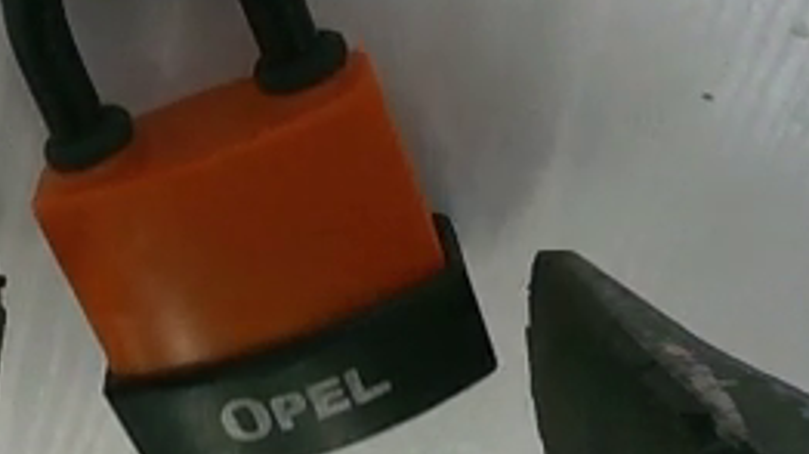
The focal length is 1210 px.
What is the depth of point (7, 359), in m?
0.164
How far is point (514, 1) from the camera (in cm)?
14.3
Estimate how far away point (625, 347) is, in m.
0.110
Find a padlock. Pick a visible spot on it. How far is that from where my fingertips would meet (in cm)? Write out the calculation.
Where the fingertips would meet: at (259, 280), depth ≈ 14.9 cm
Padlock: at (248, 242), depth ≈ 13.3 cm
Forward = object depth − fingertip depth = 13.3 − 14.9 = -1.6 cm
Right of the fingertips ≈ -0.1 cm
Down from the fingertips ≈ -0.6 cm
Total distance = √(forward² + right² + down²) = √((-1.6)² + (-0.1)² + (-0.6)²) = 1.7 cm
